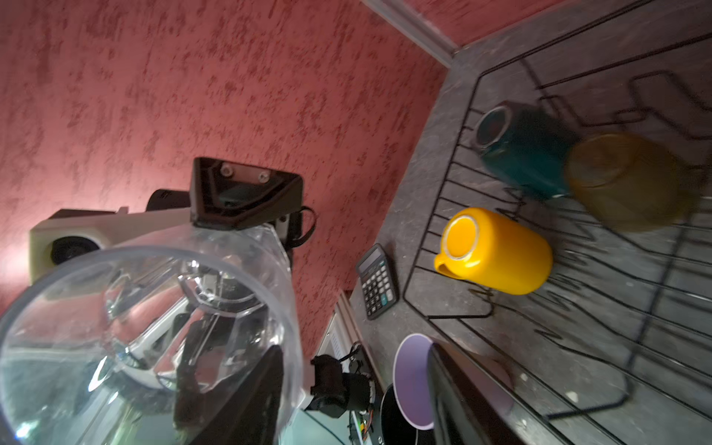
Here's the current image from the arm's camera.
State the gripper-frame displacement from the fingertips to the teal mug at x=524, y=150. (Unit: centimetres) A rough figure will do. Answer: I'd say 18 cm to the right, 3 cm up and 20 cm forward.
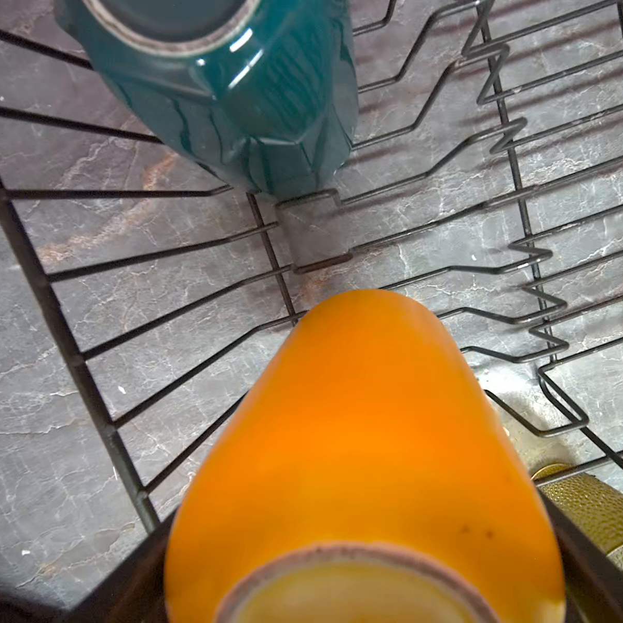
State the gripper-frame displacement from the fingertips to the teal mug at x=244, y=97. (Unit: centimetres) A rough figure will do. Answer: I'd say 3 cm to the left, 9 cm up and 4 cm forward.
